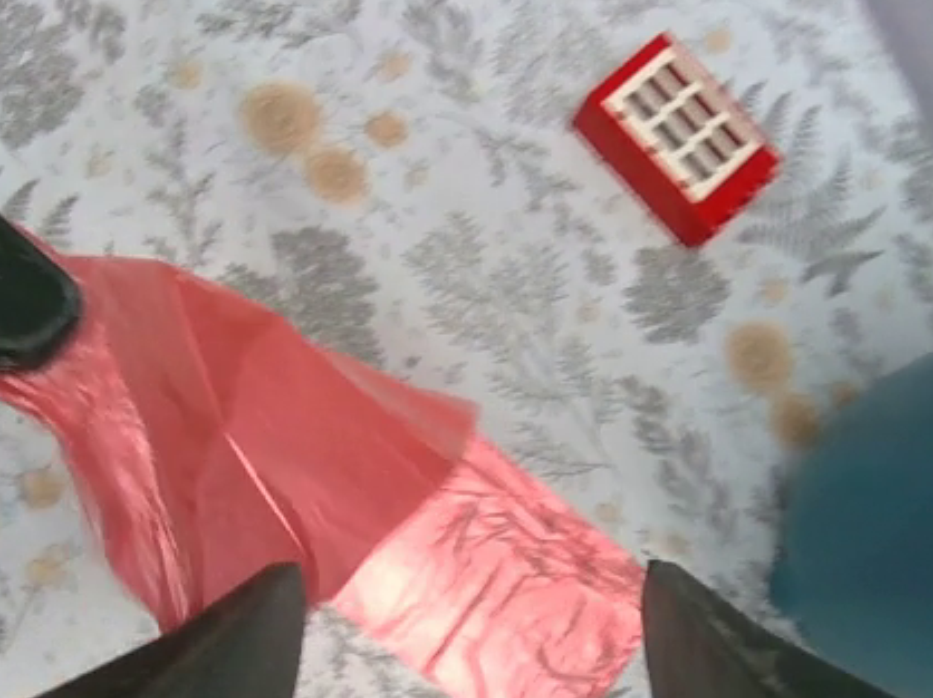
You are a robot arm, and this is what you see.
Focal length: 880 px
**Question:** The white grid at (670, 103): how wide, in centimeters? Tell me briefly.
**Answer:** It measures about 7.4 cm.

